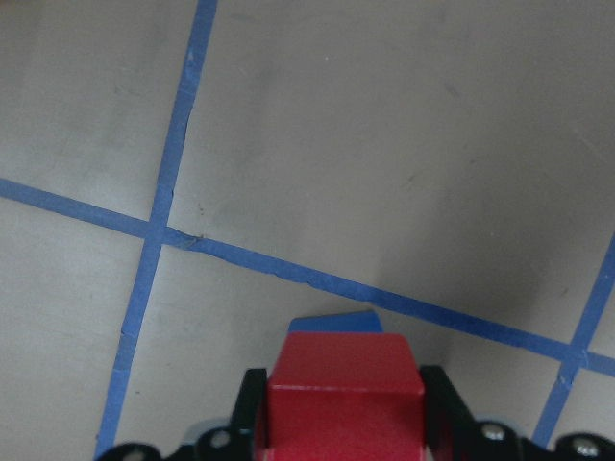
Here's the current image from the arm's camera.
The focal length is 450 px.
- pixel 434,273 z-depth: 238 mm
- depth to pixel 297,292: 244 mm
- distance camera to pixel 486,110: 225 mm
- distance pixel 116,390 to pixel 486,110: 254 mm
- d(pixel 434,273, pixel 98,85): 202 mm
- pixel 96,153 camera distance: 238 mm
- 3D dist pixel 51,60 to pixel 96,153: 53 mm
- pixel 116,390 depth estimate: 258 mm
